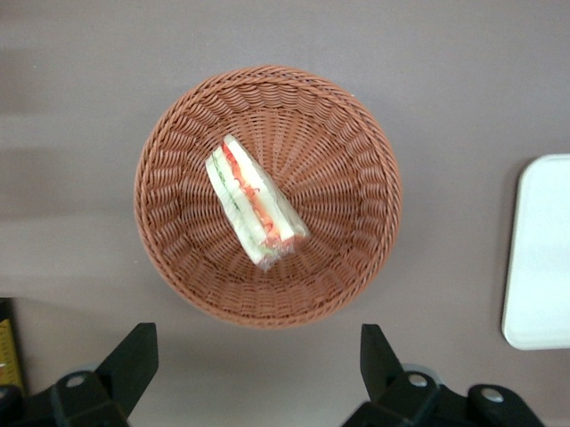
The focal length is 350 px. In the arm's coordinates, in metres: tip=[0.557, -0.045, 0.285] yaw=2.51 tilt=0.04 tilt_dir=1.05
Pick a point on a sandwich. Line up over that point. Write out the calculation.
Sandwich: at (255, 204)
Where the gripper would land: (272, 241)
Error right in the picture ~ -0.015 m
Error up in the picture ~ 0.030 m
Picture right, in the arm's axes = (cos(yaw), sin(yaw)) = (cos(2.51), sin(2.51)) = (-0.807, 0.590)
Picture up, in the arm's axes = (-sin(yaw), cos(yaw)) = (-0.590, -0.807)
Move = error right * picture right + error up * picture up = -0.015 * (-0.807, 0.590) + 0.030 * (-0.590, -0.807) = (-0.006, -0.033) m
Target = tip + move = (0.557, -0.045) + (-0.006, -0.033) = (0.551, -0.078) m
Length of the move = sqrt((-0.006)**2 + (-0.033)**2) = 0.034 m
Lined up before the move (within 0.02 m)? 0.034 >= 0.02, so no
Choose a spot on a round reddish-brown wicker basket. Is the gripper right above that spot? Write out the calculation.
Round reddish-brown wicker basket: at (160, 205)
Where the gripper would land: (272, 241)
Error right in the picture ~ -0.130 m
Error up in the picture ~ 0.018 m
Picture right, in the arm's axes = (cos(yaw), sin(yaw)) = (cos(2.51), sin(2.51)) = (-0.807, 0.590)
Picture up, in the arm's axes = (-sin(yaw), cos(yaw)) = (-0.590, -0.807)
Move = error right * picture right + error up * picture up = -0.130 * (-0.807, 0.590) + 0.018 * (-0.590, -0.807) = (0.094, -0.091) m
Target = tip + move = (0.557, -0.045) + (0.094, -0.091) = (0.651, -0.136) m
Length of the move = sqrt(0.094**2 + (-0.091)**2) = 0.131 m
Lined up (within 0.02 m)? 0.131 >= 0.02, so no
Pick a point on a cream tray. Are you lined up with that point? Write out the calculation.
Cream tray: at (539, 258)
Where the gripper would land: (272, 241)
Error right in the picture ~ 0.348 m
Error up in the picture ~ -0.065 m
Picture right, in the arm's axes = (cos(yaw), sin(yaw)) = (cos(2.51), sin(2.51)) = (-0.807, 0.590)
Picture up, in the arm's axes = (-sin(yaw), cos(yaw)) = (-0.590, -0.807)
Move = error right * picture right + error up * picture up = 0.348 * (-0.807, 0.590) + (-0.065) * (-0.590, -0.807) = (-0.242, 0.258) m
Target = tip + move = (0.557, -0.045) + (-0.242, 0.258) = (0.315, 0.213) m
Length of the move = sqrt((-0.242)**2 + 0.258**2) = 0.354 m
Lined up (within 0.02 m)? 0.354 >= 0.02, so no
